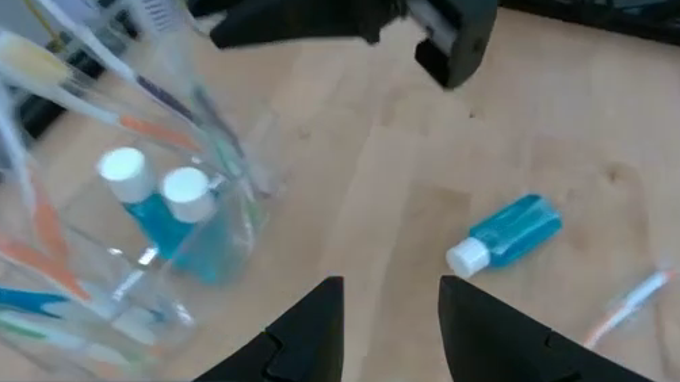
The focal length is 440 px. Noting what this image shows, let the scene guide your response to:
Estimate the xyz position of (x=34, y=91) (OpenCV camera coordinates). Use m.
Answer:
(-0.132, -0.043, 0.193)

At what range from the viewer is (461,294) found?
3.61 inches

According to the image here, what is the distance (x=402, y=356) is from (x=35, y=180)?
221mm

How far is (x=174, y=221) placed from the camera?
0.812 feet

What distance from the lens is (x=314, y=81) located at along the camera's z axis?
0.413 m

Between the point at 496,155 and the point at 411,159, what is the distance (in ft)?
0.242

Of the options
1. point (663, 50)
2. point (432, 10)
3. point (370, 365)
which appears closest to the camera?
point (432, 10)

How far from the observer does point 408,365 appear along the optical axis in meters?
0.263

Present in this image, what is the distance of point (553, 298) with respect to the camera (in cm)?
29.2

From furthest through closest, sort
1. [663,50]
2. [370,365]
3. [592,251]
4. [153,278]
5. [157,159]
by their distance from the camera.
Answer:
[663,50] → [157,159] → [592,251] → [153,278] → [370,365]

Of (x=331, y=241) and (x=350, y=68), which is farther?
(x=350, y=68)

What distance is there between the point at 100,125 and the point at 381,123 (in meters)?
0.234

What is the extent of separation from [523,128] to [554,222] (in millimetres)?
112

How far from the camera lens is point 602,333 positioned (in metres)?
0.276

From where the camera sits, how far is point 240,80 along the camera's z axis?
0.410 metres

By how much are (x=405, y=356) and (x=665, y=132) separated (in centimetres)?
32.5

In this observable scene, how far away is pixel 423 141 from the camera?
1.229 feet

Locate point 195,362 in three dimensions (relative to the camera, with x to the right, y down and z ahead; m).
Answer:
(-0.087, 0.103, 0.259)

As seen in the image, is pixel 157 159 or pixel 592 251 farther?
pixel 157 159

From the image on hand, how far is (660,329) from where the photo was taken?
0.920ft

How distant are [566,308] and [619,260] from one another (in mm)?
63

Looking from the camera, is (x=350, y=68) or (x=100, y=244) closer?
(x=100, y=244)

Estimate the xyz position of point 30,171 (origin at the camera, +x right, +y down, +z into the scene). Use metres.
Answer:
(-0.147, -0.009, 0.210)
